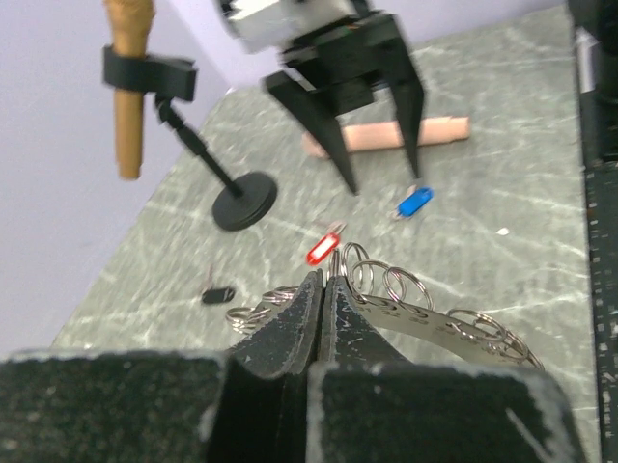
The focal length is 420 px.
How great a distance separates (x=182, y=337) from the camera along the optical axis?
531mm

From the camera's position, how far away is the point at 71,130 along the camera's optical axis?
702 millimetres

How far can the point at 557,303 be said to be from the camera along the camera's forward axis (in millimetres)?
334

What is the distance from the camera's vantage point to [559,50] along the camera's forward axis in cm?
53.0

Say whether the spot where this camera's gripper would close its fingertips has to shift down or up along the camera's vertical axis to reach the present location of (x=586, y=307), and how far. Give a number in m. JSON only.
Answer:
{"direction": "down", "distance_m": 0.044}

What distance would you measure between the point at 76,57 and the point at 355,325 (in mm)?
788

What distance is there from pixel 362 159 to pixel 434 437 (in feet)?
1.86

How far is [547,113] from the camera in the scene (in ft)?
1.55

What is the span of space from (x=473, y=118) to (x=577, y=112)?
12.1 cm

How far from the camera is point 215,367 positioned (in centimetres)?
3.6

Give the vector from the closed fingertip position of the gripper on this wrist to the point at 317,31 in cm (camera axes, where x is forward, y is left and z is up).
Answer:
(14.2, 0.1, 15.8)

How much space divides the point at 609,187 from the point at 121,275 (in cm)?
67.3

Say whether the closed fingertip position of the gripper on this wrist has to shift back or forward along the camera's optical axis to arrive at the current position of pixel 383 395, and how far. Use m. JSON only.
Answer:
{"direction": "back", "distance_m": 0.117}

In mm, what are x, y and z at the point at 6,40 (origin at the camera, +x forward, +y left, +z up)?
(629, 428, 273)

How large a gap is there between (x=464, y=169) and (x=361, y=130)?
6.20 inches

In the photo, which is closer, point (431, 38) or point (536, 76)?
point (536, 76)

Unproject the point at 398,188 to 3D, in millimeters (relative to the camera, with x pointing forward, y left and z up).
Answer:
(511, -112, 53)

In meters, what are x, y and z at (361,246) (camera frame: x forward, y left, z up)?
(0.471, -0.061, -0.017)

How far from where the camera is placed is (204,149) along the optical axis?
0.57 meters

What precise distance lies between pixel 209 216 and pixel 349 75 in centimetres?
41.1

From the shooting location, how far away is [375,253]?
0.47 meters

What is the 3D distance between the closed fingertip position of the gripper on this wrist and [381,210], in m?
0.36

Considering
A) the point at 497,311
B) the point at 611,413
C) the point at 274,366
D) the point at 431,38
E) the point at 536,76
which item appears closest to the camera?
the point at 274,366

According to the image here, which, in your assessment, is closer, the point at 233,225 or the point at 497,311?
the point at 497,311

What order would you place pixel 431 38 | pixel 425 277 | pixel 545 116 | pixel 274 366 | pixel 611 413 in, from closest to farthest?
pixel 274 366 → pixel 611 413 → pixel 425 277 → pixel 545 116 → pixel 431 38

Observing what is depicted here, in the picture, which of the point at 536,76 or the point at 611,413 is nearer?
the point at 611,413

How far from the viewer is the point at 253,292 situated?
1.706 feet
